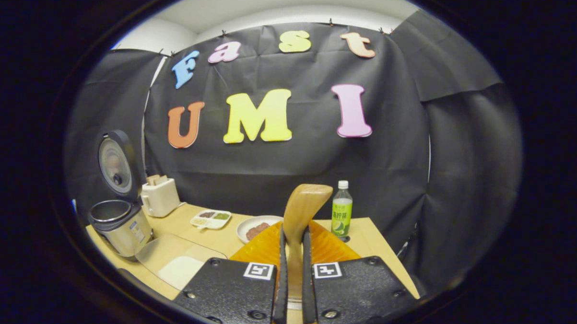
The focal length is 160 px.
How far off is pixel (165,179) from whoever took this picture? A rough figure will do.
I'd say 60 cm.
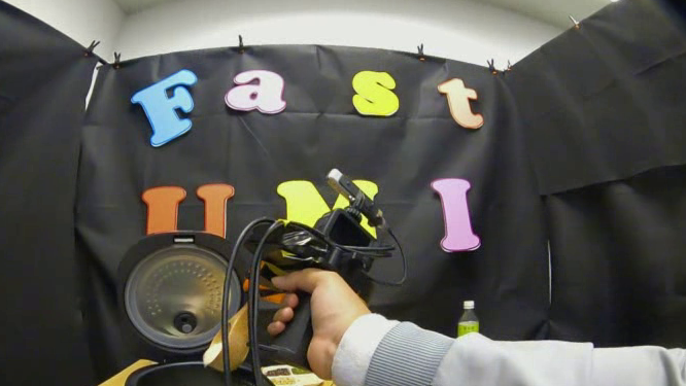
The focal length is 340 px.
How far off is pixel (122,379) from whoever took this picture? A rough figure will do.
I'd say 57 cm.
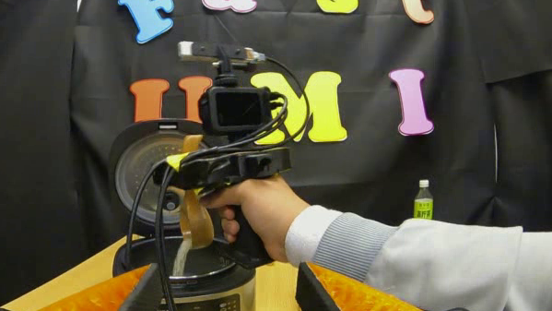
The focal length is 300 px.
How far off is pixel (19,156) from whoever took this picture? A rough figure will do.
I'd say 71 cm.
